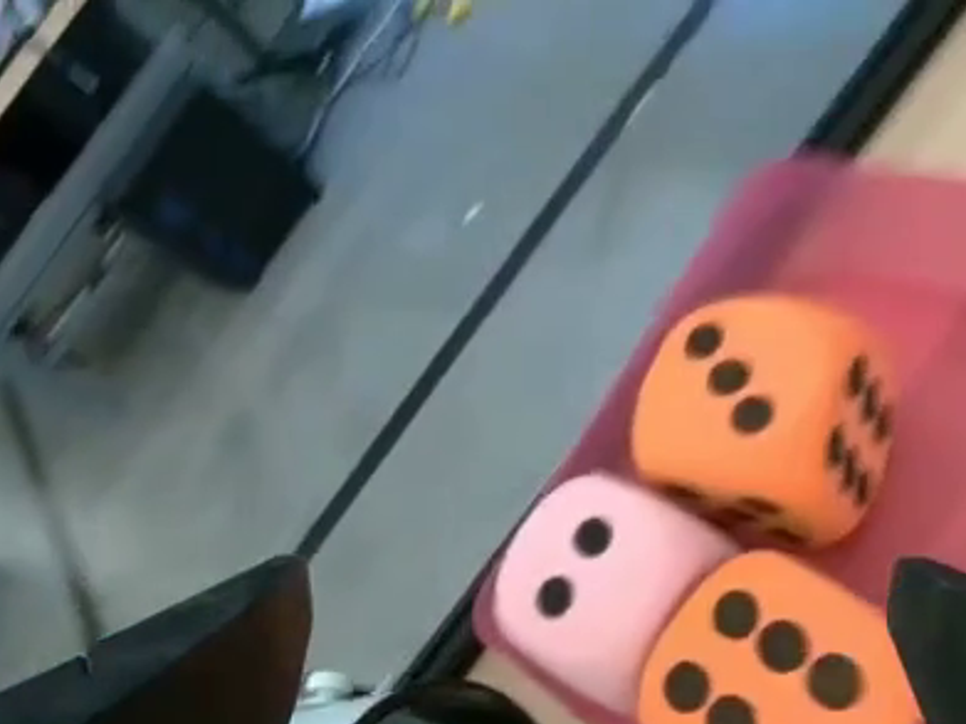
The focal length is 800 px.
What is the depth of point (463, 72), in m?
2.384
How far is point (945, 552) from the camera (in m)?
0.319
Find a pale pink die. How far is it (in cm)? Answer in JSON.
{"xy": [579, 574], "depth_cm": 30.9}
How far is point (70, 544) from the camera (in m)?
2.579
